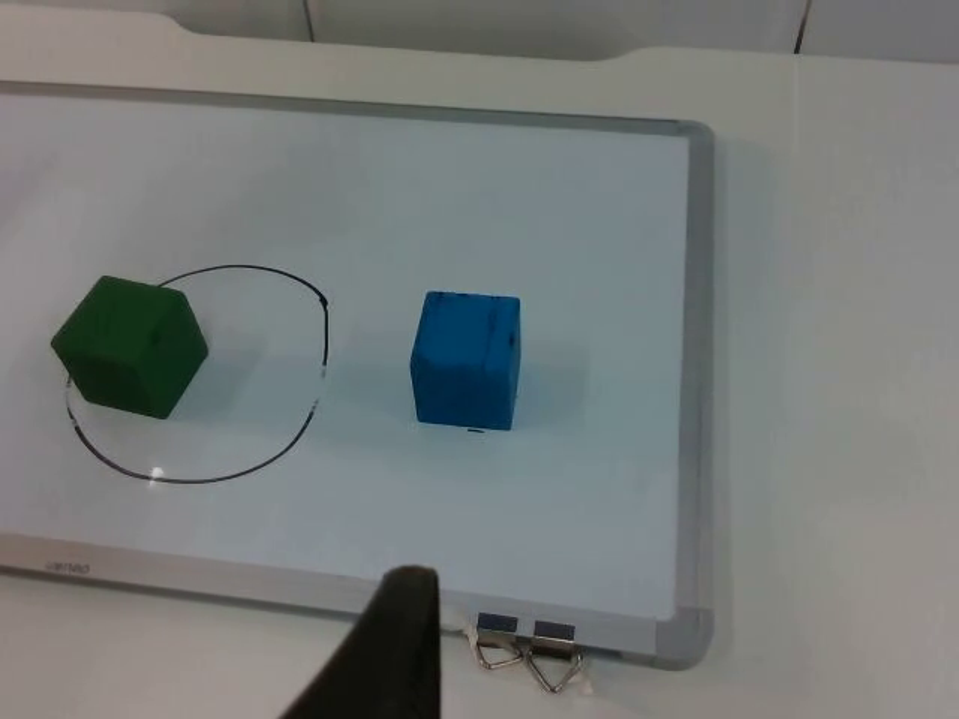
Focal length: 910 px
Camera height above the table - 14.9 inches
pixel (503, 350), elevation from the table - 2.2 inches
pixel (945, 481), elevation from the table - 0.0 inches
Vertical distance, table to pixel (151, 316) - 2.2 inches
